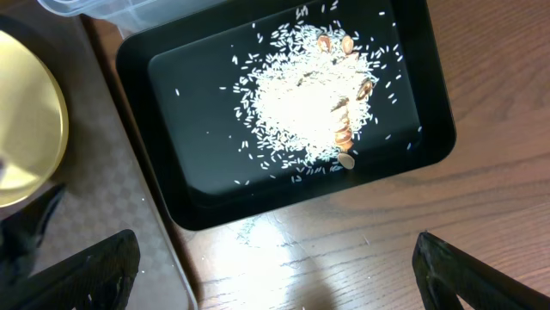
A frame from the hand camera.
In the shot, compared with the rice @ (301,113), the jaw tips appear lower.
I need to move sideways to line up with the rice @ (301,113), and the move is 3 cm right.
